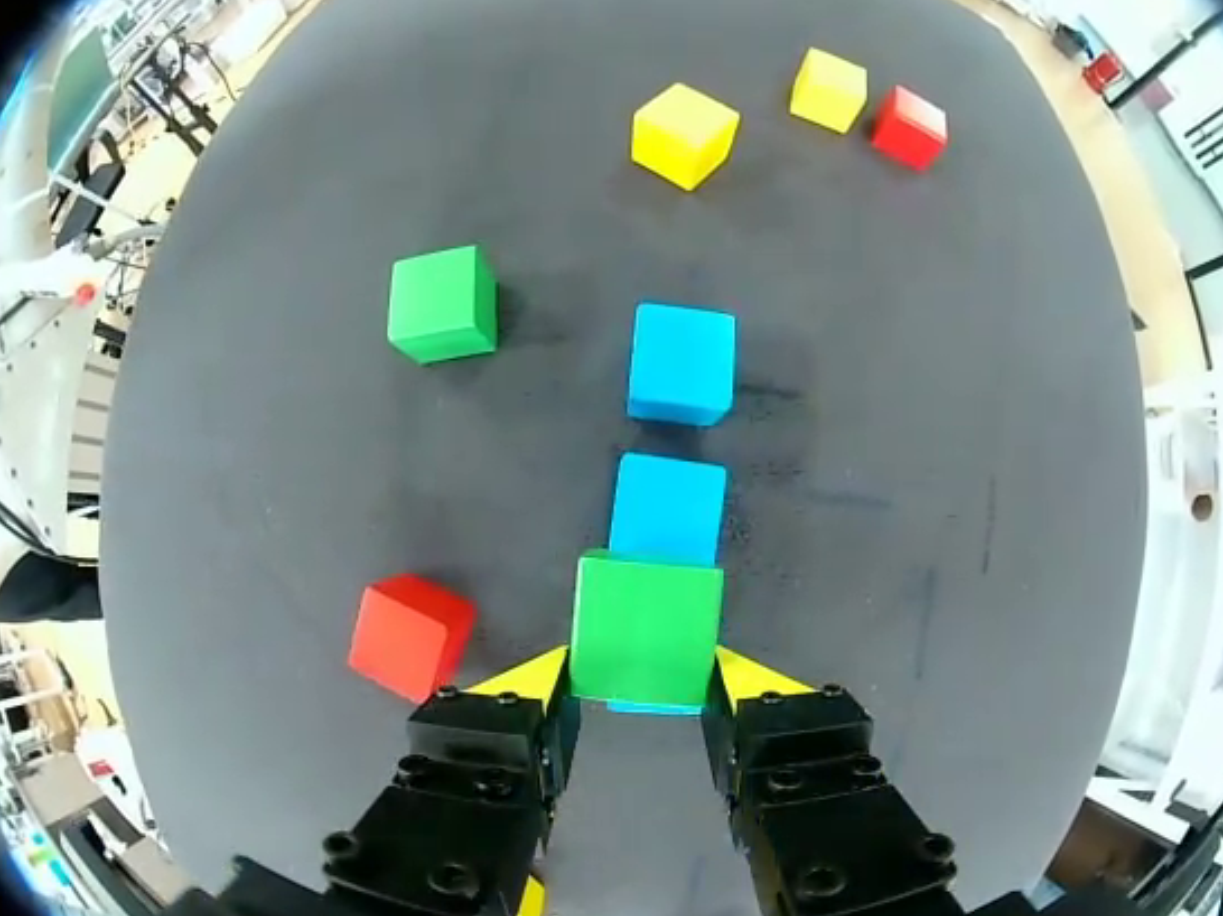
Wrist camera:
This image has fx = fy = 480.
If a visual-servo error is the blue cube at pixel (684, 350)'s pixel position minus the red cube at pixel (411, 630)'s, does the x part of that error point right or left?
Right.
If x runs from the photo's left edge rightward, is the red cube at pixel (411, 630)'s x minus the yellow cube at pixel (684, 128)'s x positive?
No.
